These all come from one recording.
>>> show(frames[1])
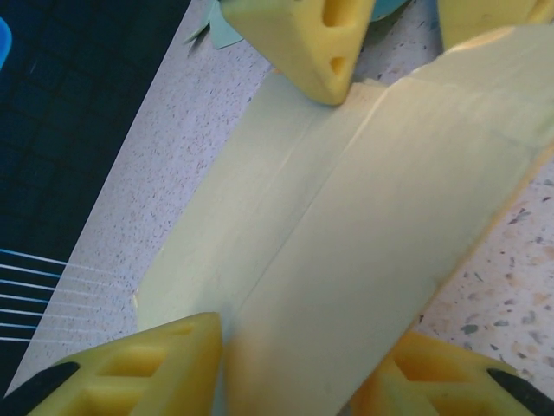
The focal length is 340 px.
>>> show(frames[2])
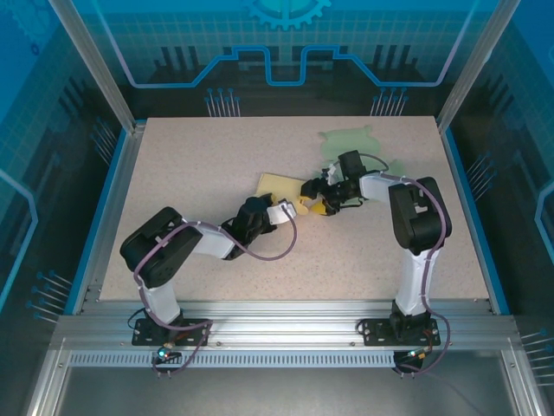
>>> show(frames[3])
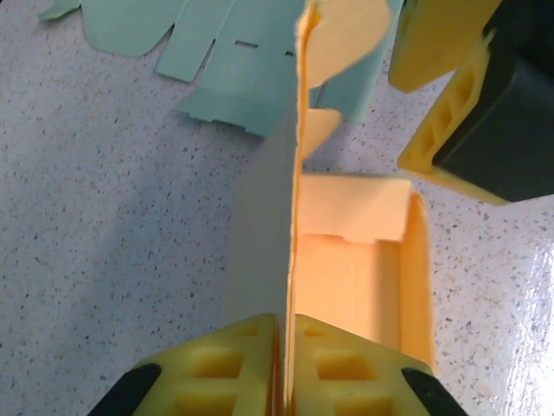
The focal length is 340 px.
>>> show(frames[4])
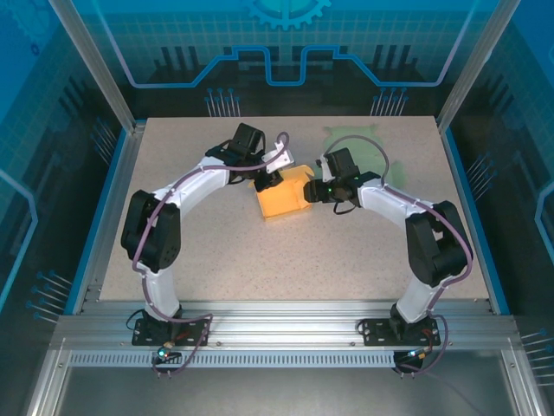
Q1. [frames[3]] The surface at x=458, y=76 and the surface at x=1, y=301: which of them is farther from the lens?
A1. surface at x=1, y=301

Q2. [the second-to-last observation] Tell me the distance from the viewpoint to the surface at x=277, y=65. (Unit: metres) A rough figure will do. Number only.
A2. 0.27

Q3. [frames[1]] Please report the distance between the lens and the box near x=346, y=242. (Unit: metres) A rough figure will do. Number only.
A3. 0.08

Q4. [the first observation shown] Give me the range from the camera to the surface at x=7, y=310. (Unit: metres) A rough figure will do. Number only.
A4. 0.41

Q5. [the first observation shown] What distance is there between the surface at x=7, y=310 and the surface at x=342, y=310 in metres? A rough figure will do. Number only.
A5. 0.50

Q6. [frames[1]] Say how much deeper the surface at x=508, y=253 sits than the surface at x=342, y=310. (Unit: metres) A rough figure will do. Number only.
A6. 0.04

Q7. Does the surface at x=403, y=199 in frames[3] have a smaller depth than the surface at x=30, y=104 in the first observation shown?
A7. Yes

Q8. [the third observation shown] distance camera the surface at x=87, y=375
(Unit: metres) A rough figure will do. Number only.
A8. 0.23

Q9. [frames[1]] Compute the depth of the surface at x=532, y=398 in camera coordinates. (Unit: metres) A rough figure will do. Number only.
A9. 0.05

